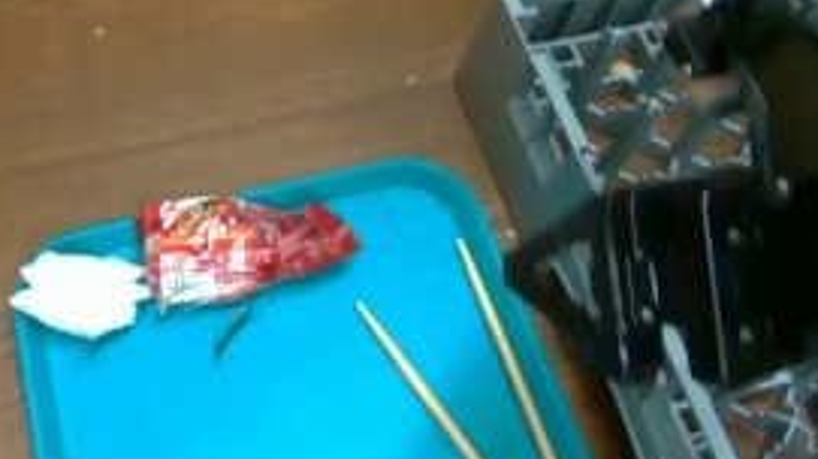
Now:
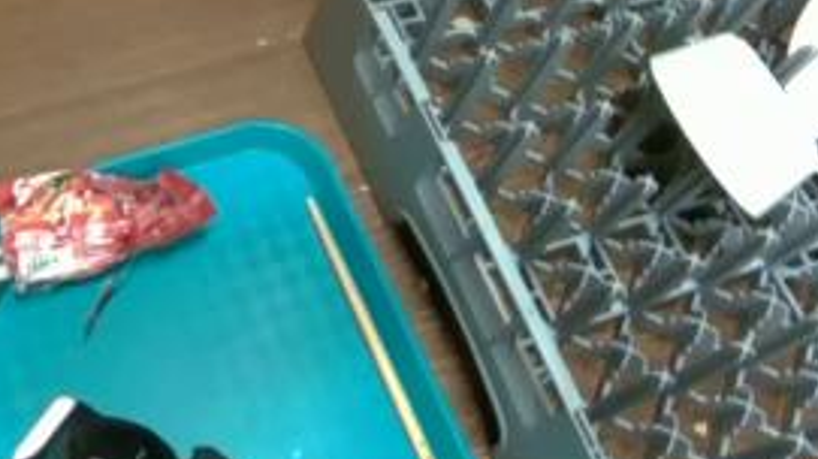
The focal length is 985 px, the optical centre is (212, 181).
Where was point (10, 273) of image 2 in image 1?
[152, 293]
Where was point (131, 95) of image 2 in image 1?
[278, 126]
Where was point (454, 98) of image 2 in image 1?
[611, 146]
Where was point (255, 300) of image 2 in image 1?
[393, 340]
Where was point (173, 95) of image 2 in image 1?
[320, 128]
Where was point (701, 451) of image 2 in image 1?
out of view
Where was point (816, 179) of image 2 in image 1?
out of view
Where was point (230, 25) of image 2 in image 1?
[381, 61]
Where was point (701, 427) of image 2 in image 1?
out of view
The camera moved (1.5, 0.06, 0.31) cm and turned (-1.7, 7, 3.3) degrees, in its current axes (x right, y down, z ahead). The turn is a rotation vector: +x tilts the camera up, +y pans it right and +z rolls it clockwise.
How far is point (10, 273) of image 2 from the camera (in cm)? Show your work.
In image 1: (152, 293)
Lens distortion: small
With the camera's turn undone = (152, 293) rotated by (1.7, -7, -3.3) degrees = (36, 272)
Disparity in x = 36 - 10 = 26 px
Pixels from centre = 36 - 212 = -176 px
Depth = (focal length * move right - pixels from centre * move ahead) / disparity = (985 * 1.5 - (-176) * 0.31) / 26 = (1477.5 - (-54.56)) / 26 = 1532.06 / 26 = 58.9 cm
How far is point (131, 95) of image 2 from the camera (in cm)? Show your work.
In image 1: (278, 126)
Lens distortion: small
With the camera's turn undone = (278, 126) rotated by (1.7, -7, -3.3) degrees = (153, 96)
Disparity in x = 153 - 131 = 22 px
Pixels from centre = 153 - 212 = -59 px
Depth = (focal length * move right - pixels from centre * move ahead) / disparity = (985 * 1.5 - (-59) * 0.31) / 22 = (1477.5 - (-18.29)) / 22 = 1495.79 / 22 = 68.0 cm
